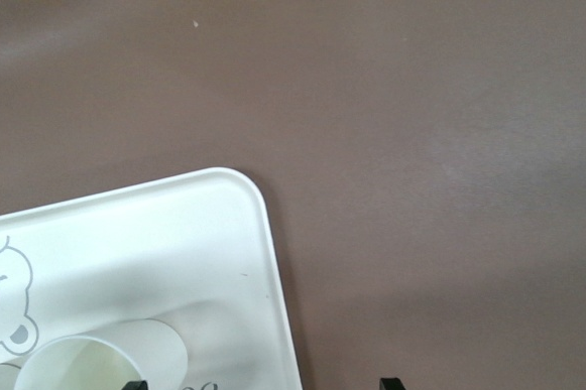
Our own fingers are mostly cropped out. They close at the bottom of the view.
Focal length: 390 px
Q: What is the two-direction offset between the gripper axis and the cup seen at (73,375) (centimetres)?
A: left: 12.7 / down: 3.4
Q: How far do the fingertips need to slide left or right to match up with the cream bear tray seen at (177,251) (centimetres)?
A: left: 6.9
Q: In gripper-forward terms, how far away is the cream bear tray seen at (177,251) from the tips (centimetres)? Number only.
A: 12.2
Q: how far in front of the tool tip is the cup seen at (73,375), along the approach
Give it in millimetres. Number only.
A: 82
